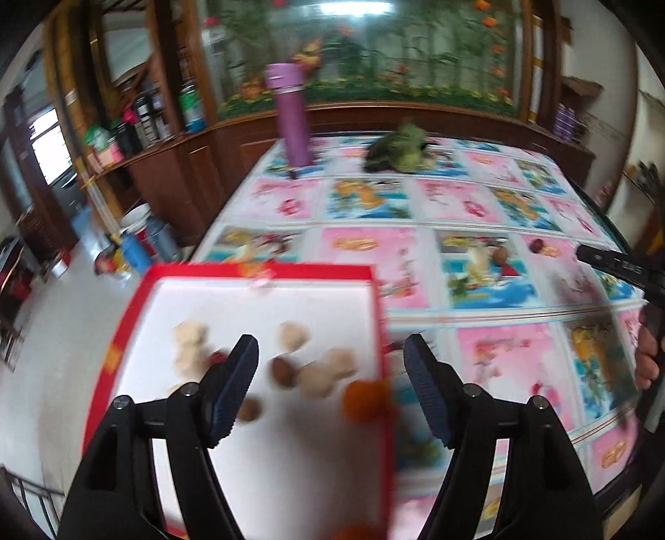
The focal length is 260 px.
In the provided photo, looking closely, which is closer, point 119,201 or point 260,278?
point 260,278

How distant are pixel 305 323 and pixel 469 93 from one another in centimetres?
148.3

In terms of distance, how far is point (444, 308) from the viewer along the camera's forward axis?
235 mm

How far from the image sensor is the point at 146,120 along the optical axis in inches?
42.87

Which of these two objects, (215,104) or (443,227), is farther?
(215,104)

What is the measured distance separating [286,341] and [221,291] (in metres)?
0.103

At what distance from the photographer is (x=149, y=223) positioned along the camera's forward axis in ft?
4.088

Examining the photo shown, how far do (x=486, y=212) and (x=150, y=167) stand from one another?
1583 millimetres

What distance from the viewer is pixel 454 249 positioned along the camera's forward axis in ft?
0.944

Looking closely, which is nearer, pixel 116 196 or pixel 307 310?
pixel 307 310

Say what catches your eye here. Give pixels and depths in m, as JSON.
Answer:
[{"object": "green leafy vegetable", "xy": [401, 150], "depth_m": 0.392}, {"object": "purple bottle", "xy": [291, 116], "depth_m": 0.412}, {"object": "red date", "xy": [538, 245], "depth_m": 0.259}, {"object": "orange fruit", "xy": [363, 399], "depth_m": 0.156}, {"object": "red-rimmed white tray", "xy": [378, 316], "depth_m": 0.212}, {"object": "small brown fruit", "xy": [500, 254], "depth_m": 0.255}]

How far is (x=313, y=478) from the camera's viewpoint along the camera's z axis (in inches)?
5.40

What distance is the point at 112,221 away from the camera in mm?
1383

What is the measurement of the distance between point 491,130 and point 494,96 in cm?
23.1

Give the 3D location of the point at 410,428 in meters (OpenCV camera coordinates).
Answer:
(0.062, 0.117, 0.162)

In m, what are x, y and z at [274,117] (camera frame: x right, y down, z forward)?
(-0.281, -0.790, 1.095)

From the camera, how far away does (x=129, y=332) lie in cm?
20.6

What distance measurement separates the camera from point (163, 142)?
110.3 cm
